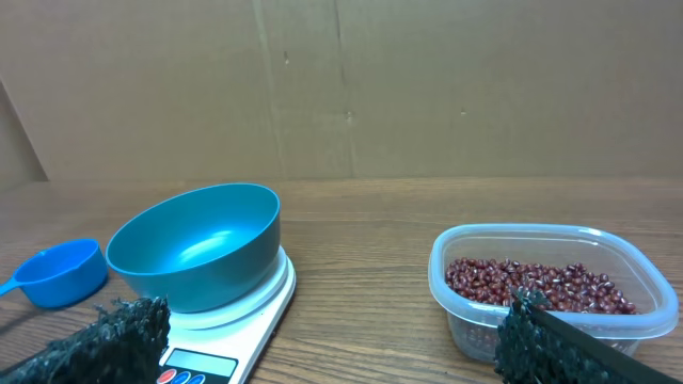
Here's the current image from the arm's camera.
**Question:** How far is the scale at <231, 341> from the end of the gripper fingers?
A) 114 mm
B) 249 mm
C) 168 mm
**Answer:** B) 249 mm

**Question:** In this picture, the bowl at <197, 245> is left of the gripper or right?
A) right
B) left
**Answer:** B) left

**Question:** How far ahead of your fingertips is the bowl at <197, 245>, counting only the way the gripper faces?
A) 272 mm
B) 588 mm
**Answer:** A) 272 mm

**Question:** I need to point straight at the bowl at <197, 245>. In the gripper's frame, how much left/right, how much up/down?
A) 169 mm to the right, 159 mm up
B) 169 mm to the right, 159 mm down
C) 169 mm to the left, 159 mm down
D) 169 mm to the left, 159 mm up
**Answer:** C) 169 mm to the left, 159 mm down

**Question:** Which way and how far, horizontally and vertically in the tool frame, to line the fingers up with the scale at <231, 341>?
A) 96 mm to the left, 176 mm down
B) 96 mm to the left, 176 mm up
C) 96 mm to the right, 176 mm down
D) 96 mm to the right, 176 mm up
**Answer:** A) 96 mm to the left, 176 mm down

